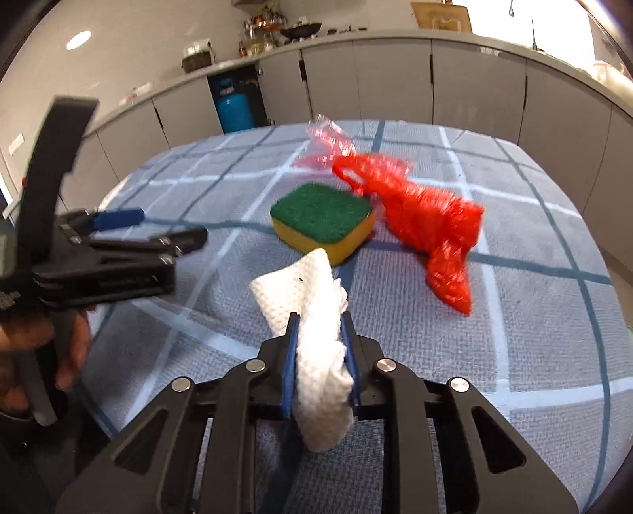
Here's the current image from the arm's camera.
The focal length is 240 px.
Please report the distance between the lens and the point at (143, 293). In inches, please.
From the viewpoint of this photo, the point at (143, 293) is 3.8 inches away.

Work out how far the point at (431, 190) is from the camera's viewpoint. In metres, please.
From where the picture was taken, the point at (431, 190) is about 0.140 metres away.

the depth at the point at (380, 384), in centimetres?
Seen from the camera, the point at (380, 384) lies at a depth of 7.2 centimetres.

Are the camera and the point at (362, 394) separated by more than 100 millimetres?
no

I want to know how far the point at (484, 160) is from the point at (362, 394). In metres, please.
The vector from the point at (484, 160) to the point at (362, 394) has a length of 0.334 metres.

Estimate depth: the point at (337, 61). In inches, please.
The estimated depth of the point at (337, 61) from the camera is 39.9 inches.

